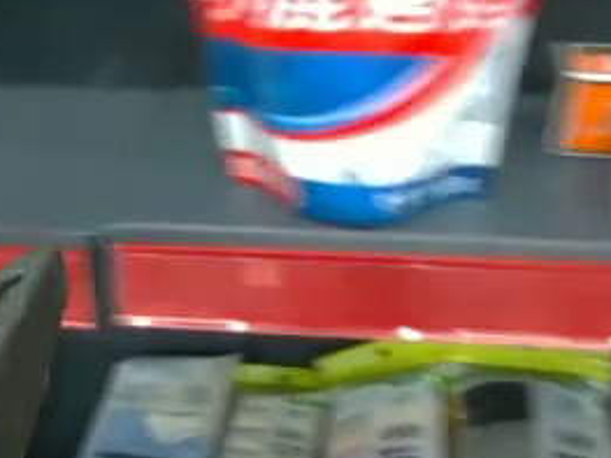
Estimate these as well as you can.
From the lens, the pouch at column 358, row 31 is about 315 millimeters away.
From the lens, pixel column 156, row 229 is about 349 millimeters away.
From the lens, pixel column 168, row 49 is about 497 millimeters away.
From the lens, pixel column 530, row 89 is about 444 millimeters away.
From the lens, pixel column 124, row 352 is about 792 millimeters away.
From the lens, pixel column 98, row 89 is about 461 millimeters away.
